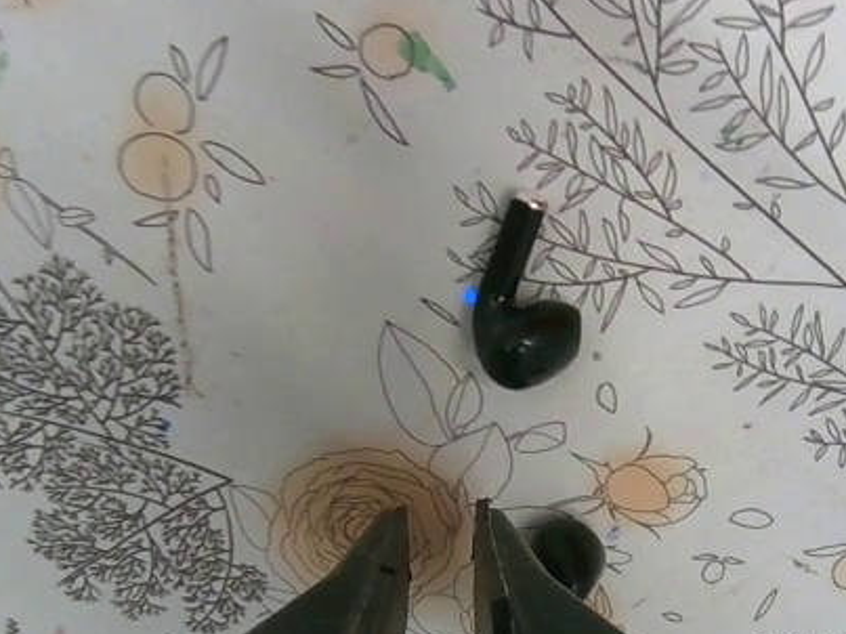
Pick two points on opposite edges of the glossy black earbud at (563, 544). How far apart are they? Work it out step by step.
True size: about 1.7 cm
Opposite edges: (543, 524), (600, 581)
Size in pixels = sqrt((600 - 543)^2 + (581 - 524)^2) = 81 px
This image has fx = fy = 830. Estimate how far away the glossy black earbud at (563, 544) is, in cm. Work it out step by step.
Depth = focal length * true size / size in pixels = 830 * 1.7 / 81 = 17.4 cm
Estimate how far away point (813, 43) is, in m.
0.123
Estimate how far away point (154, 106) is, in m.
0.131
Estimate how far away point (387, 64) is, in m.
0.127
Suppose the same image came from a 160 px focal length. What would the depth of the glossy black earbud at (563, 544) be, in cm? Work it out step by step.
Depth = focal length * true size / size in pixels = 160 * 1.7 / 81 = 3.4 cm
